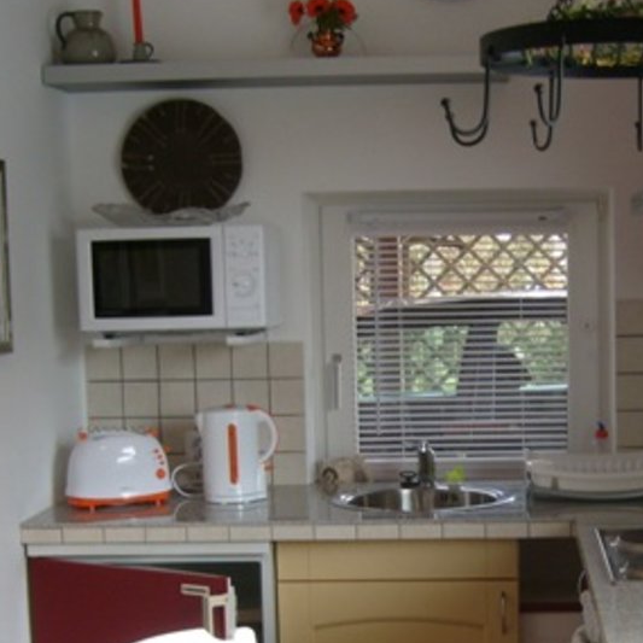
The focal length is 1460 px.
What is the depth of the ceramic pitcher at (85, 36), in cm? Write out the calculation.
Opposite edges: (55, 51), (117, 51)
Actual span ≈ 16.6 cm
Apparent span = 117 - 55 = 62 px
Distance = focal length * actual span / apparent span = 1460 * 16.6 / 62 = 390.9 cm
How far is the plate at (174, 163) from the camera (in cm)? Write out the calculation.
Opposite edges: (118, 156), (243, 155)
Actual span ≈ 34.2 cm
Apparent span = sqrt((243 - 118)^2 + (156 - 155)^2) = 125 px
Distance = focal length * actual span / apparent span = 1460 * 34.2 / 125 = 399.5 cm
